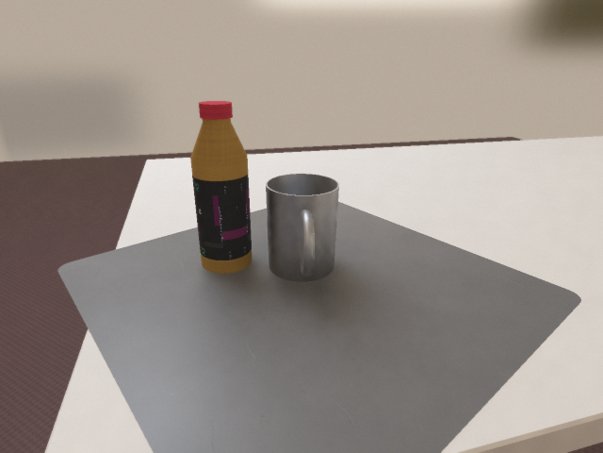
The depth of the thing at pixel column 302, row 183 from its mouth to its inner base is 8.8 cm.
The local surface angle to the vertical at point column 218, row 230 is 0 deg.
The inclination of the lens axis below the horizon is 24 deg.
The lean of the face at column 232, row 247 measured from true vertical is 0 deg.
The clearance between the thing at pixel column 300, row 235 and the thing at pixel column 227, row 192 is 1.8 cm.
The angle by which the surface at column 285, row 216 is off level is 89 deg.
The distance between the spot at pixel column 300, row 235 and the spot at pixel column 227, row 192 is 8.0 cm.
